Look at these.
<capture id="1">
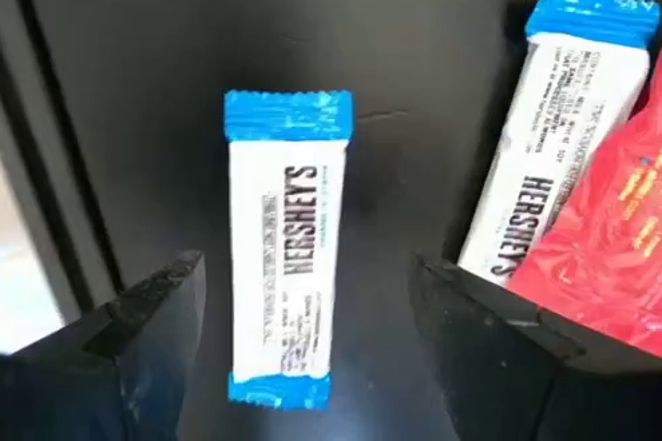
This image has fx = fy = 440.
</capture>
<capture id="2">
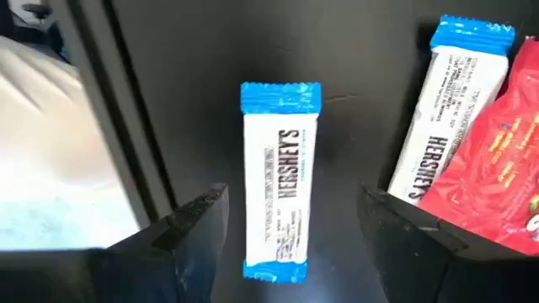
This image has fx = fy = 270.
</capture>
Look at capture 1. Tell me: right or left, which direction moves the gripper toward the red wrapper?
Right
